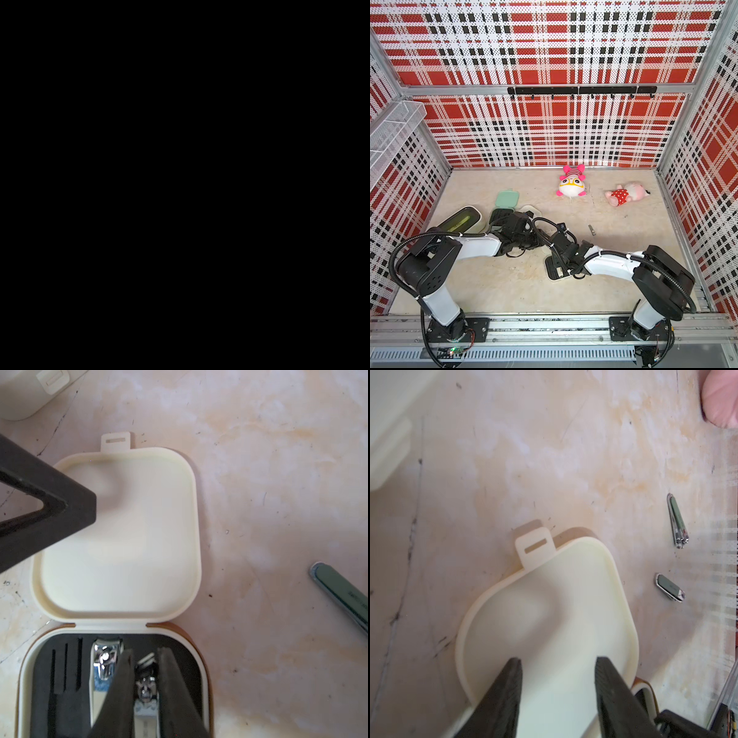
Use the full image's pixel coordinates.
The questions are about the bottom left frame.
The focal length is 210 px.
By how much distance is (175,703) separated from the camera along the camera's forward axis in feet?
0.223

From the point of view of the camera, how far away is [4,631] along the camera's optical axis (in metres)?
0.121

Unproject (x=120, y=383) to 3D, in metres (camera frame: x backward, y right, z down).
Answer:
(-0.157, -0.052, -0.128)

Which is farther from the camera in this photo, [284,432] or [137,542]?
[284,432]

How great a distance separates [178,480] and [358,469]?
0.122 meters

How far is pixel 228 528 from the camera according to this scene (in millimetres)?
150

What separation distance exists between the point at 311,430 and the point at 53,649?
0.729 feet

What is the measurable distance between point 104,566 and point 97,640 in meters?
0.044

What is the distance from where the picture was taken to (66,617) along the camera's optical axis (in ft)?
0.395

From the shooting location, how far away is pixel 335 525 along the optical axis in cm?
15.9

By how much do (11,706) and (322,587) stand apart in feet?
0.696

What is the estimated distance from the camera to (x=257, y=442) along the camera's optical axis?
162 mm

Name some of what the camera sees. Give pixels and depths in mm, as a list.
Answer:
- silver clipper (146,691): 96 mm

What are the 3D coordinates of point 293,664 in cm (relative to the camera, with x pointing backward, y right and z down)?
(-14.4, 6.4, 6.4)

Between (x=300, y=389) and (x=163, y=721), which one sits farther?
(x=300, y=389)

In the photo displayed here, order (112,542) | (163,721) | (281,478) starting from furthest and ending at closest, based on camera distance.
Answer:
1. (281,478)
2. (112,542)
3. (163,721)

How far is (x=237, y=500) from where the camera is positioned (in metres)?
0.154

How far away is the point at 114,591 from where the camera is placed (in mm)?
133
